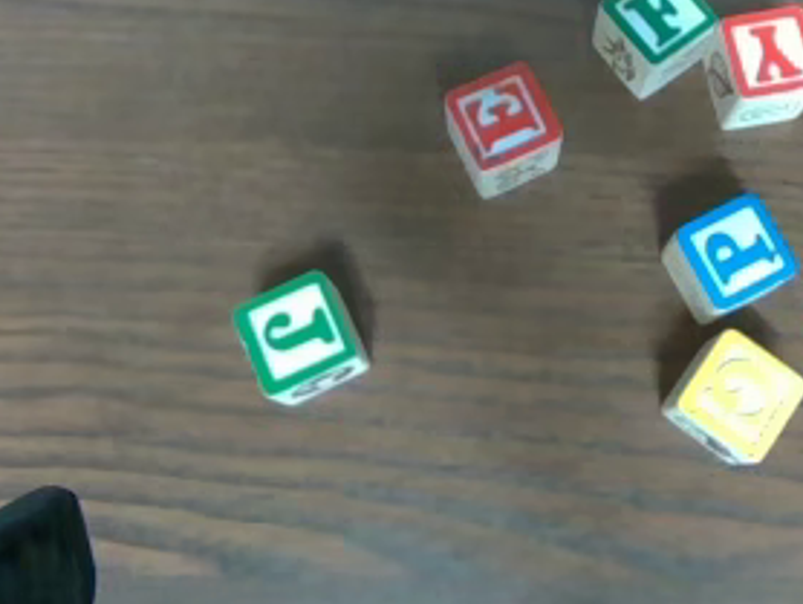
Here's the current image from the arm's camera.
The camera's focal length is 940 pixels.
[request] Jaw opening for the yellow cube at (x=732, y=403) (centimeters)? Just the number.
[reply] 3.3
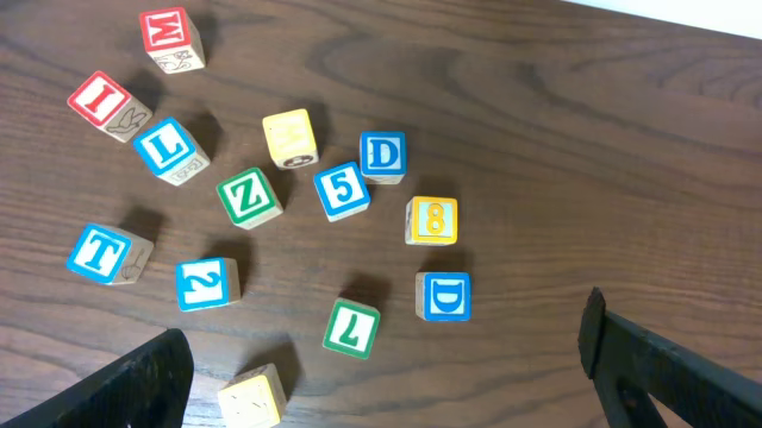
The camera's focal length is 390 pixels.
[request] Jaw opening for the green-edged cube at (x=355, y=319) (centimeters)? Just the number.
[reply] 3.0
